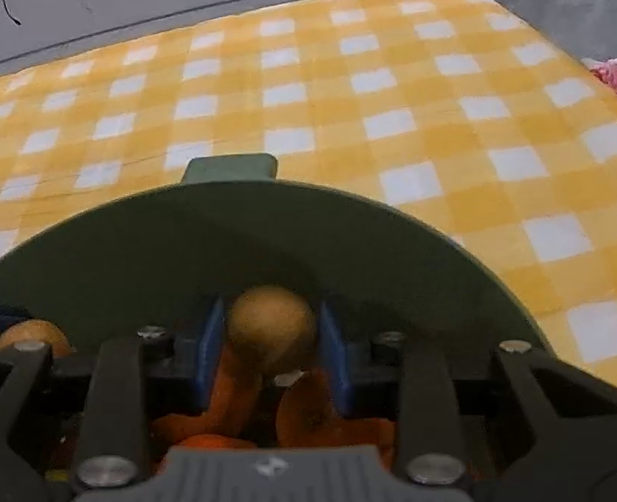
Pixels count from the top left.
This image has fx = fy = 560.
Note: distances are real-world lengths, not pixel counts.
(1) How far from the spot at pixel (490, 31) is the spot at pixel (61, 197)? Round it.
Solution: roughly 13 inches
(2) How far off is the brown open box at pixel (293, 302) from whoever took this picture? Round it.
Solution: No brown open box in view, so I can't say.
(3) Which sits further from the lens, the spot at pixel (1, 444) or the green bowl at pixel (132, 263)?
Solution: The green bowl at pixel (132, 263) is more distant.
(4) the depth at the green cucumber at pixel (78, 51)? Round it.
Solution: There isn't a green cucumber in this view.
